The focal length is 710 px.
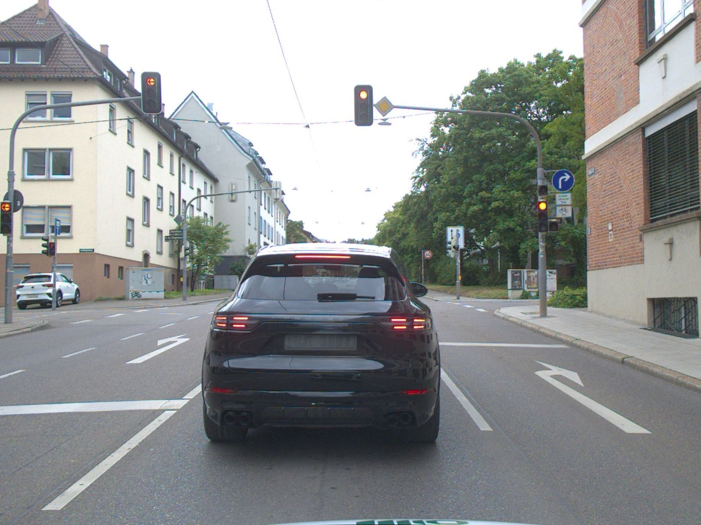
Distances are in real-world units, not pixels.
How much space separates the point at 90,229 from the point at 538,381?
106 feet

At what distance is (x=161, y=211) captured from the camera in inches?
1958

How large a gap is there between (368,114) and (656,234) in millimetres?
8062

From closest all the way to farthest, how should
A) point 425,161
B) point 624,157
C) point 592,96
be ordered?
point 624,157
point 592,96
point 425,161

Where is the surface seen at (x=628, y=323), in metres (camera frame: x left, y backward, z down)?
(-6.53, -16.44, 1.36)

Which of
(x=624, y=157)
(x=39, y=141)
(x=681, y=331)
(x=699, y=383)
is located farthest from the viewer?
(x=39, y=141)

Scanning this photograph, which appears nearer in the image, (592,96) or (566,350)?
(566,350)

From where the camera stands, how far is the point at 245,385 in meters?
5.44

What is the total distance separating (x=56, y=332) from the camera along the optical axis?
59.9 feet

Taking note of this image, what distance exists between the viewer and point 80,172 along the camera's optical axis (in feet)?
123

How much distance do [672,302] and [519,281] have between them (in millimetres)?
21516

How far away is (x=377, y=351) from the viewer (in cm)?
530

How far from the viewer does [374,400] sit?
5310mm

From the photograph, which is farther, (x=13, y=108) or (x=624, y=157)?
(x=13, y=108)

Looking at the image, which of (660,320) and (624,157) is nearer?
(660,320)

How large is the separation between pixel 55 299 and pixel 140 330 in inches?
668

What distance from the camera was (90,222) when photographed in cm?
3734

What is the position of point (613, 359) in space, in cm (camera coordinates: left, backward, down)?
(-439, -1170, 156)

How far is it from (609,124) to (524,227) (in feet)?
78.6

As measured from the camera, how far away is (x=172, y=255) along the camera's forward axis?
52435 millimetres

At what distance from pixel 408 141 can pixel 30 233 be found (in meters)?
28.8

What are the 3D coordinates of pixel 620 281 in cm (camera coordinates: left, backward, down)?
(-672, -1742, 44)

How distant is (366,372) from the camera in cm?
528
